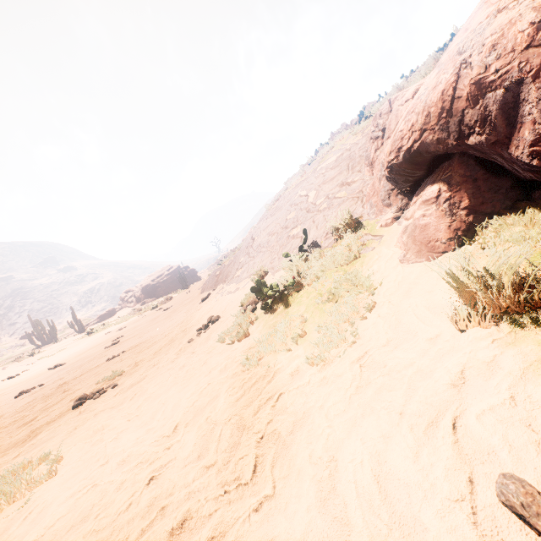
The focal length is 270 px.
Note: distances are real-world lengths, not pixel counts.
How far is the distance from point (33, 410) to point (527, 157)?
9.55 m

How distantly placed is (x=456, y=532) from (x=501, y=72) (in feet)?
9.48

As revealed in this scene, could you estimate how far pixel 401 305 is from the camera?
8.42 ft

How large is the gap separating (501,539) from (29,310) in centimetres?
9310

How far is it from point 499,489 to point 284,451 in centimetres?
122

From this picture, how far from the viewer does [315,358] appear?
8.28 ft

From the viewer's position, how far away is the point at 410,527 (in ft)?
3.85

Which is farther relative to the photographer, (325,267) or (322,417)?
(325,267)

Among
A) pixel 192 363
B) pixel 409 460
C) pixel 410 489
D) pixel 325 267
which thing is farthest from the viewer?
pixel 192 363

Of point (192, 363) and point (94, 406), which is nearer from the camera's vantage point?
point (192, 363)

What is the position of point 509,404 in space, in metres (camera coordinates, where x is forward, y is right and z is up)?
(1.36, 1.20, -0.67)

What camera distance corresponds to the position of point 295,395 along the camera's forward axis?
2.34 m

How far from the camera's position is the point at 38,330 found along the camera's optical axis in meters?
43.5

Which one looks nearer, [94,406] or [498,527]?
[498,527]

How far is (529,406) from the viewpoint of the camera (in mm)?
1302

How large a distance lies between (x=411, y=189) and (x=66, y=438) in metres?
6.31

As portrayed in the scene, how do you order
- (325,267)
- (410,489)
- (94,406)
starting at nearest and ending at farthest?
(410,489)
(325,267)
(94,406)

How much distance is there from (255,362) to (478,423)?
88.2 inches

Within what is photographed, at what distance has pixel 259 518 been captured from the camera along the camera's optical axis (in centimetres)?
154

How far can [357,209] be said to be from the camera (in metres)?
5.33

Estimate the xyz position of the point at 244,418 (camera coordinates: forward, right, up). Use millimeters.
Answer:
(2439, -233, -1338)

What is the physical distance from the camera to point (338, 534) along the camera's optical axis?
1.29 meters

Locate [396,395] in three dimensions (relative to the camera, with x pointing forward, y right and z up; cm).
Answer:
(178, 83, -82)
